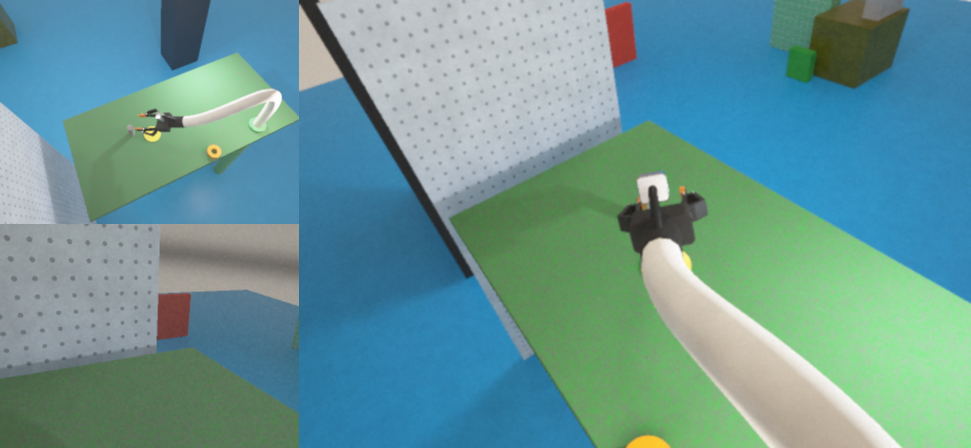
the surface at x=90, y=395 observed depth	43 centimetres
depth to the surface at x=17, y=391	44 centimetres
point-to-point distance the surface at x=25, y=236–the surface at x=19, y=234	1 centimetre
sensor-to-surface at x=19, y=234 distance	59 centimetres
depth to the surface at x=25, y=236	59 centimetres
